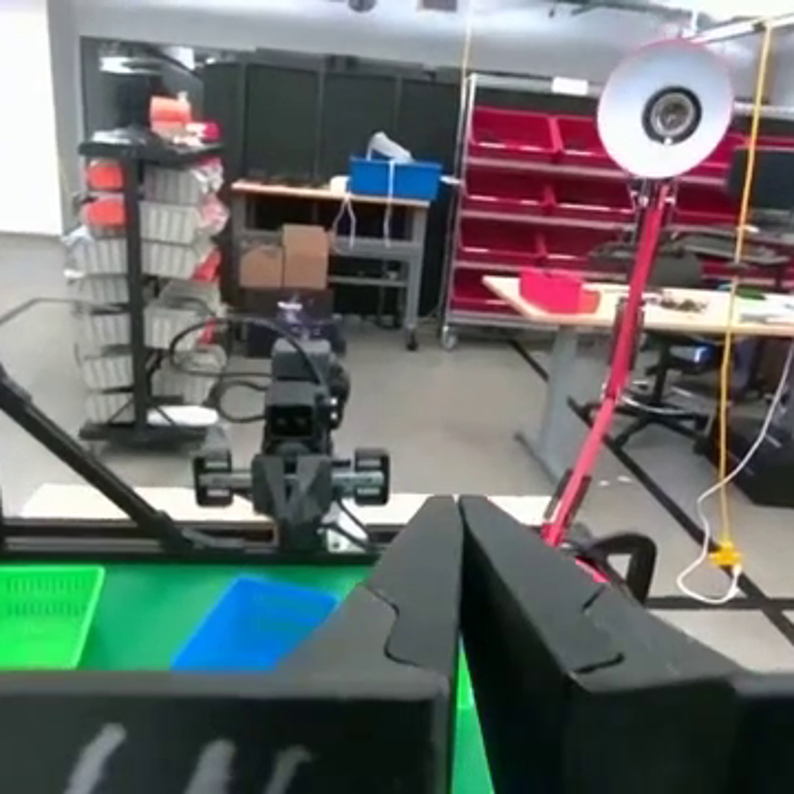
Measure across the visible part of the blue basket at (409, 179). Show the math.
True size ≈ 50.1 cm
Opposite edges: (349, 176), (439, 182)
Size in the image = √((439 − 349)² + (182 − 176)²) = 90 px
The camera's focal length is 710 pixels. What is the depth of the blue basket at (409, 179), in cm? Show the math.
Depth = focal length × true size ÷ size in the image = 710 × 50.1 ÷ 90 = 395.2 cm
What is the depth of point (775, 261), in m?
3.25
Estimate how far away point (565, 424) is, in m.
2.93
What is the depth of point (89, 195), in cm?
248.8
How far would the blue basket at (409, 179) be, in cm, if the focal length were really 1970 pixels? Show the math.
Depth = focal length × true size ÷ size in the image = 1970 × 50.1 ÷ 90 = 1096.6 cm
